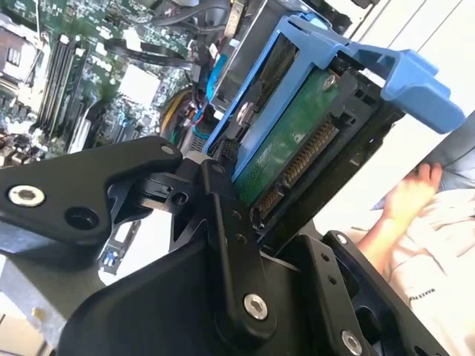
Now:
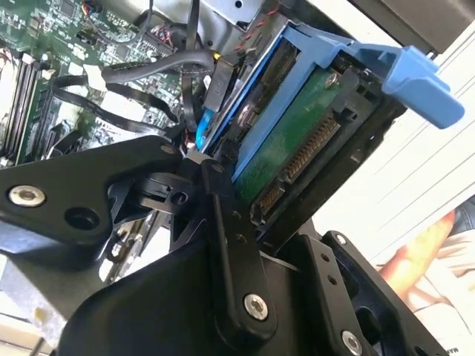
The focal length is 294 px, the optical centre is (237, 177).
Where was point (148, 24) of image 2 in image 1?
[162, 8]
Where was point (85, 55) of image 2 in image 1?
[110, 35]
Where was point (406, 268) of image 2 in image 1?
[389, 227]
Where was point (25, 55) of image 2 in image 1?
[63, 36]
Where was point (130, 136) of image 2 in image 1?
[147, 104]
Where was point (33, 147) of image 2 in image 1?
[64, 117]
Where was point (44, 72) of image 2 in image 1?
[77, 50]
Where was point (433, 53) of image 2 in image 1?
[373, 3]
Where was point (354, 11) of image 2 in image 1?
out of view
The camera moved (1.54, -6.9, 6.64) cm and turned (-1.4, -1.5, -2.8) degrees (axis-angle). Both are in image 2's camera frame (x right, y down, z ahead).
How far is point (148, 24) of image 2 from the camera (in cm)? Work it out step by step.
Match in image 1: (162, 8)
Lens distortion: small
With the camera's turn undone = (162, 8) rotated by (1.4, 1.5, 2.8) degrees = (178, -4)
Parallax in x = 178 - 148 = 30 px
Pixels from centre = 178 - 237 = -59 px
Depth = (focal length * move right - pixels from centre * move ahead) / parallax = (294 * 1.54 - (-59) * 6.64) / 30 = (452.76 - (-391.76)) / 30 = 844.52 / 30 = 28.2 cm
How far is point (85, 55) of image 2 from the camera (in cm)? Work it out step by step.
Match in image 1: (110, 35)
Lens distortion: small
With the camera's turn undone = (110, 35) rotated by (1.4, 1.5, 2.8) degrees = (125, 22)
Parallax in x = 125 - 85 = 40 px
Pixels from centre = 125 - 237 = -112 px
Depth = (focal length * move right - pixels from centre * move ahead) / parallax = (294 * 1.54 - (-112) * 6.64) / 40 = (452.76 - (-743.68)) / 40 = 1196.44 / 40 = 29.9 cm
